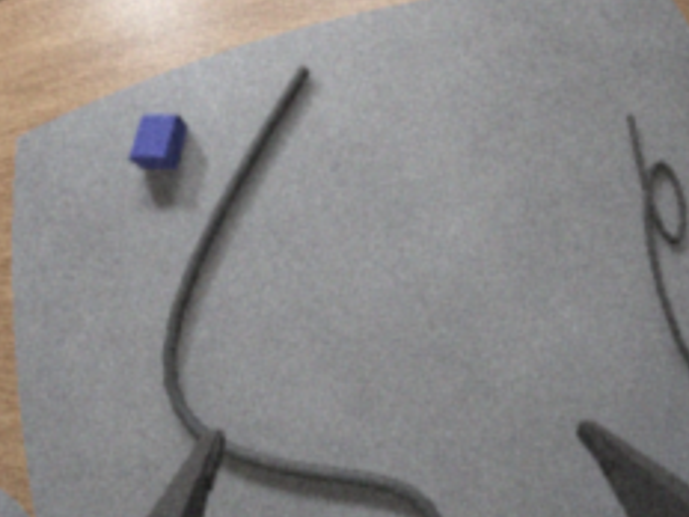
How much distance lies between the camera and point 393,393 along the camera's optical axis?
195mm

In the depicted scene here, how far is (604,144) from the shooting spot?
21.3 cm

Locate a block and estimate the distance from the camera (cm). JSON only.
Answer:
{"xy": [158, 141], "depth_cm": 22.5}

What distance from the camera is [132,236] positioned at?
230mm

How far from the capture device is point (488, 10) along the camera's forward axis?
0.241 metres

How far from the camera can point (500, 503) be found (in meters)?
0.177

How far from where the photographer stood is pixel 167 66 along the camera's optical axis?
0.845 feet

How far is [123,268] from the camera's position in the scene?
8.89 inches

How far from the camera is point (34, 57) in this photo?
0.924 feet

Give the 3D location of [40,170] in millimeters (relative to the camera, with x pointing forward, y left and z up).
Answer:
(251, 169, 53)

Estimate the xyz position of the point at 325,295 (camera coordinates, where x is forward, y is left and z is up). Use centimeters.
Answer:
(20.9, 0.8, -1.5)

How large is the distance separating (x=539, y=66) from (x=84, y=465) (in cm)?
28.5
